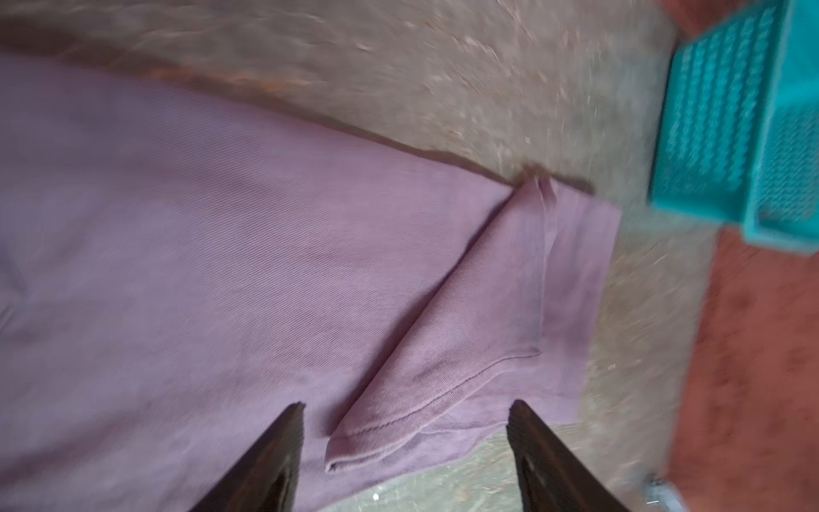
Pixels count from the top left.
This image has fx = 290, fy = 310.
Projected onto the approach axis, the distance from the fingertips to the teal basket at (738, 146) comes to 25.3 centimetres.
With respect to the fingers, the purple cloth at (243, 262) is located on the left.
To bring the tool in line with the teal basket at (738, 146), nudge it right.
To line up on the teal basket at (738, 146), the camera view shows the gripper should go up.
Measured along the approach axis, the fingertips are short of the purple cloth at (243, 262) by 9.1 centimetres.
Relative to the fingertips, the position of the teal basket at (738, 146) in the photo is higher.
